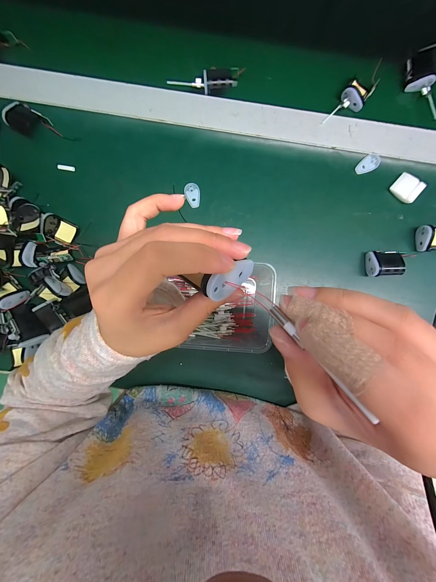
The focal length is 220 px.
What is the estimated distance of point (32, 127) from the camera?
0.316 meters

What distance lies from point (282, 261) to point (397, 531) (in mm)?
277

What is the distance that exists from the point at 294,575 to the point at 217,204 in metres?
0.366

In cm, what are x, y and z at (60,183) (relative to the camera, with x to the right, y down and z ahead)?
(-23.6, -16.1, 32.9)

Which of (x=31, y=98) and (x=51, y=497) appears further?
(x=31, y=98)

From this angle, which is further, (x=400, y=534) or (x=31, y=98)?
(x=31, y=98)

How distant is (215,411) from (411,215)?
394 mm

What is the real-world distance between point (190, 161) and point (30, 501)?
0.397m

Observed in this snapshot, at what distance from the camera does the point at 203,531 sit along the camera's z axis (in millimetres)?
151

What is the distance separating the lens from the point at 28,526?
15.4 cm

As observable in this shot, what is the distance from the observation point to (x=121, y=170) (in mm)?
330

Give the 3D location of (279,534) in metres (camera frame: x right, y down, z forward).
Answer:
(0.043, 0.171, 0.154)

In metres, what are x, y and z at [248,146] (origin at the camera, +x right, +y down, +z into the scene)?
(0.046, -0.216, 0.330)

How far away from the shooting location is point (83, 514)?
0.516 ft

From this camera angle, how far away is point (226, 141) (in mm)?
329

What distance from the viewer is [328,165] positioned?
328mm

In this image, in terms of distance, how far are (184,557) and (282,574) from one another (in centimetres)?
6.2

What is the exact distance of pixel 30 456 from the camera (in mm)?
187

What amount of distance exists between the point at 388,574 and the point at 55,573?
0.679 ft

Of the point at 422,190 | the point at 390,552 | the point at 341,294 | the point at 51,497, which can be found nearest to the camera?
the point at 341,294

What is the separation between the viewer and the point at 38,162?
0.326 metres

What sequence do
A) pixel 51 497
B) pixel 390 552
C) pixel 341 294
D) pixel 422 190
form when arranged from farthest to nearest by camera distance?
pixel 422 190 > pixel 51 497 > pixel 390 552 > pixel 341 294

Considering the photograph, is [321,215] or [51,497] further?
[321,215]
